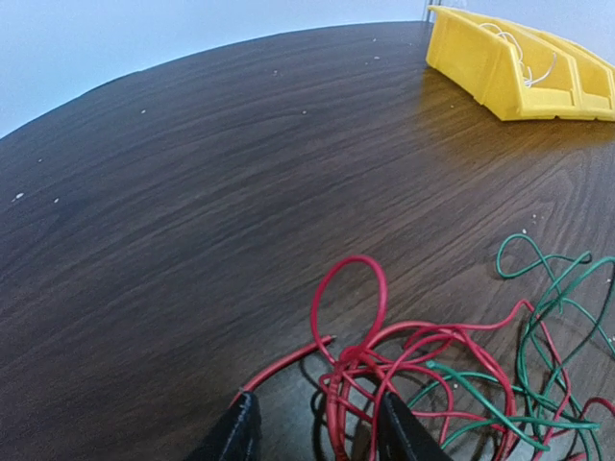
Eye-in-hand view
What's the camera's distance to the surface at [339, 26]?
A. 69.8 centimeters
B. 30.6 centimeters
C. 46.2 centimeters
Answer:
C
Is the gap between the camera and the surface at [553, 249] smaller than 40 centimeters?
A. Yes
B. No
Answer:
A
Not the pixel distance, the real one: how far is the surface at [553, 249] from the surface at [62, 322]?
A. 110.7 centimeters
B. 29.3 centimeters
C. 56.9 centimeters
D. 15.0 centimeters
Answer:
B
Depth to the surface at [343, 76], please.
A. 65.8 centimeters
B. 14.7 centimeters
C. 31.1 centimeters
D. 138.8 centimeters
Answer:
C
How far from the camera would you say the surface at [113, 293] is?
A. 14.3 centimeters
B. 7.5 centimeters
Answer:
A
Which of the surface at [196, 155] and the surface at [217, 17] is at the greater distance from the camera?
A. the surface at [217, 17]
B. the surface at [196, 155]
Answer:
A
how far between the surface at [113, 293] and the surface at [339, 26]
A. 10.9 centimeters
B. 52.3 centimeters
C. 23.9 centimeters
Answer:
B
